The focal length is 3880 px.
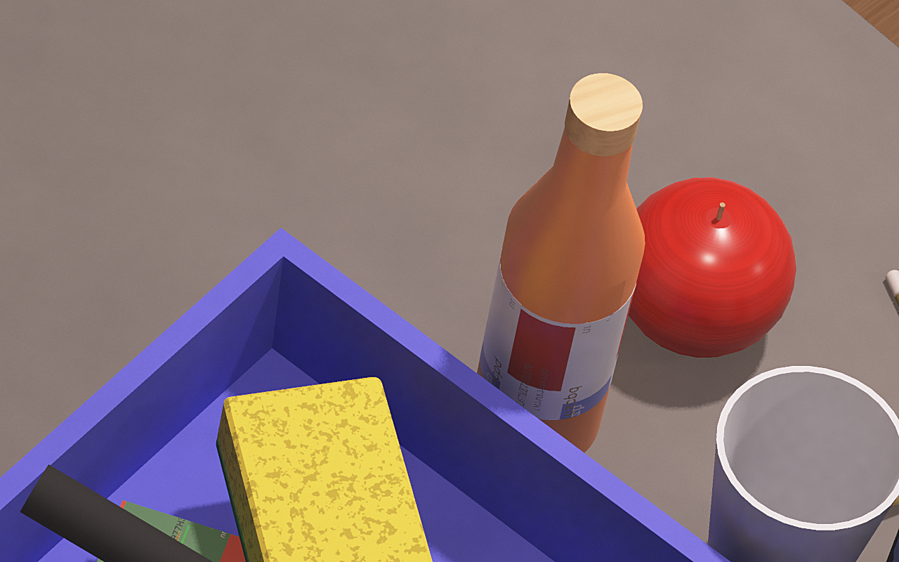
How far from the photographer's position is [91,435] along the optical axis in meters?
1.660

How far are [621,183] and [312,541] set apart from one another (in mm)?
199

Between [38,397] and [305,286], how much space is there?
134 mm

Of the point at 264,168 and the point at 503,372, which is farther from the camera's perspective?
the point at 264,168

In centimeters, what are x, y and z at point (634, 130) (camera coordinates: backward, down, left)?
(-159.0, -6.2, -7.6)

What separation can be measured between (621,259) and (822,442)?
5.35 inches

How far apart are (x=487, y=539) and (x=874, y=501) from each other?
0.175 m

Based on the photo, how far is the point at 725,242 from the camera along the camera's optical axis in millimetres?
1749

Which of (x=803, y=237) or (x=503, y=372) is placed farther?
(x=803, y=237)

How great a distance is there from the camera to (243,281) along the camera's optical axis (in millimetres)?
1708

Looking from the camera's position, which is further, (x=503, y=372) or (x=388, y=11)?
(x=388, y=11)

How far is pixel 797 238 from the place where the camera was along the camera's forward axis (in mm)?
1849

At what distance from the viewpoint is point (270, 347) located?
1774mm

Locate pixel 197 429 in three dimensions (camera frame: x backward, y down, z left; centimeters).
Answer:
(-174.6, 6.7, 11.4)

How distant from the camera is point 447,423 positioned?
171.4 cm

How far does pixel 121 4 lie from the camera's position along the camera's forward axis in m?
1.888

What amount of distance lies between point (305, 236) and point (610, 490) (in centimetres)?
23.4

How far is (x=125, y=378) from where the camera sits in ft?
5.484

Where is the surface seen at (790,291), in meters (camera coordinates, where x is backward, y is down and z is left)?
(-1.774, 0.005, -0.156)

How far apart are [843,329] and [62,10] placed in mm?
408

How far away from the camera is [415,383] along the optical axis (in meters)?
1.710
